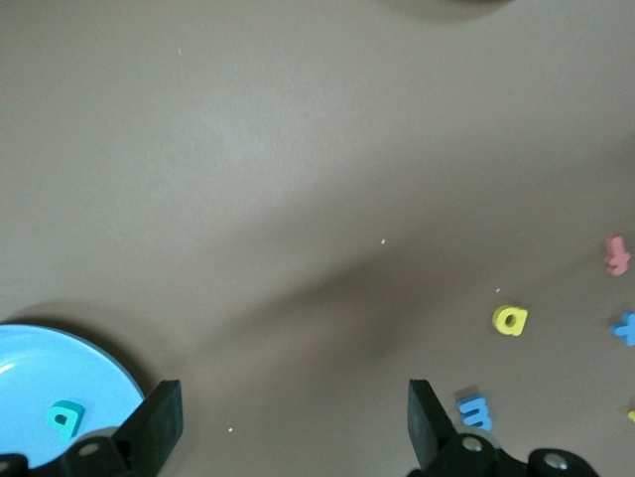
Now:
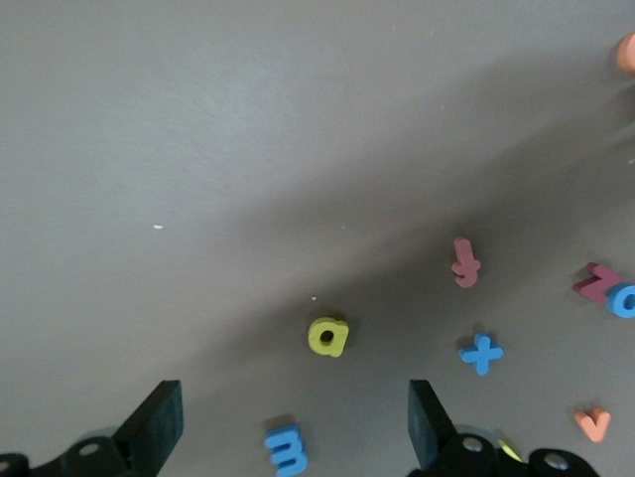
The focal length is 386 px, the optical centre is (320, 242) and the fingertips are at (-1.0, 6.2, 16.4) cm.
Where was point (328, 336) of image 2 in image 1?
[510, 319]
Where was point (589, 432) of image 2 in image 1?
out of view
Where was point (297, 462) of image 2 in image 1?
[484, 424]
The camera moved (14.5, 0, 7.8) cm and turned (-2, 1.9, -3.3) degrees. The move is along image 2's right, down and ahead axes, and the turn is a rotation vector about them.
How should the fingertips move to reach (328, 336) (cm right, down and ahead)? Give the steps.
Same point in image 1: (510, 319)
Lens distortion: small
Without the rotation = (510, 319) rotated by (2, -1.9, 3.3) degrees = (489, 314)
Parallax in x = 489 - 328 = 161 px
Pixels from centre = 489 - 320 = 169 px
Depth = (focal length * move right - pixels from centre * move ahead) / parallax = (386 * 14.5 - 169 * 7.8) / 161 = (5597 - 1318.2) / 161 = 4278.8 / 161 = 26.6 cm
Right of the camera = (x - centre x) * depth / focal length = (328 - 320) * 26.6 / 386 = 0.6 cm
Down from the camera = (y - centre y) * depth / focal length = (336 - 242) * 26.6 / 386 = 6.5 cm
From the fingertips = (right, down, depth) - fingertips = (0.6, 6.5, 26.6) - (-1.0, 6.2, 16.4) = (1.6, 0.3, 10.2) cm
If I closed now, would that point be between the fingertips? no
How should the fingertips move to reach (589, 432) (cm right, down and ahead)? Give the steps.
Same point in image 1: out of view, so can't triangulate
Depth ≈ 29.0 cm
Right of the camera ≈ 20.5 cm
Down from the camera ≈ 14.4 cm
From the fingertips = (right, down, depth) - fingertips = (20.5, 14.4, 29.0) - (-1.0, 6.2, 16.4) = (21.5, 8.2, 12.6) cm
If I closed now, would that point be between the fingertips? no
